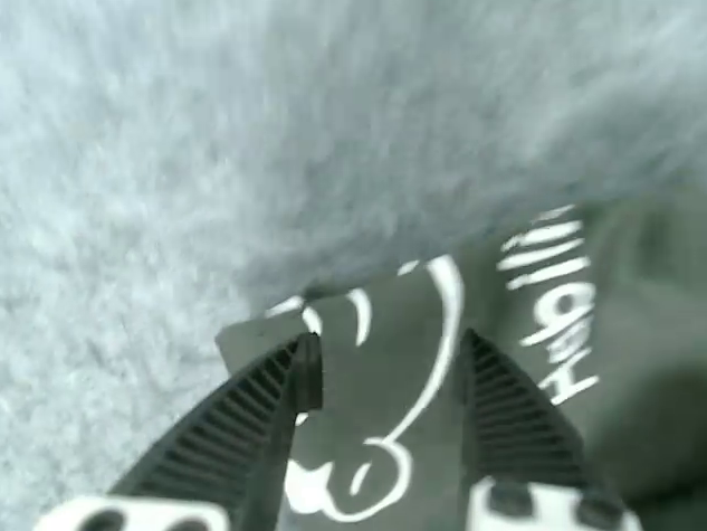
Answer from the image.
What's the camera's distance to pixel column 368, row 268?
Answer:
about 158 mm
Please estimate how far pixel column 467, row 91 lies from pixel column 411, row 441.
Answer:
about 108 mm
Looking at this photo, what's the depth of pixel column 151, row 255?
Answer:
about 154 mm
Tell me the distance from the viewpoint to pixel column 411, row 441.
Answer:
about 157 mm
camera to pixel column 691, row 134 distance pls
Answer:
about 156 mm
